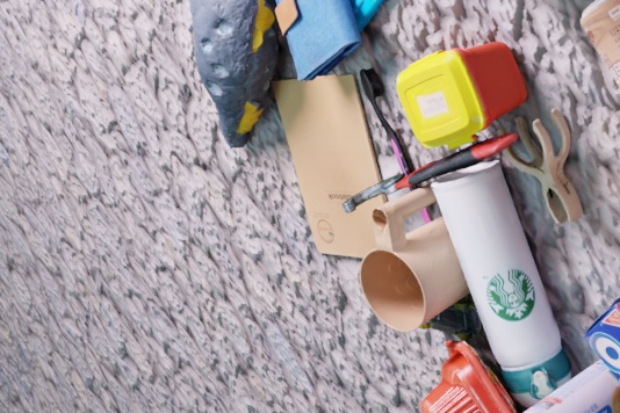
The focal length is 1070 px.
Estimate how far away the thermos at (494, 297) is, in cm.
97.1
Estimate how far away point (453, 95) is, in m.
0.879
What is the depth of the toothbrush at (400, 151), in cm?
106.7
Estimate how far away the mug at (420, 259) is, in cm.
100.8
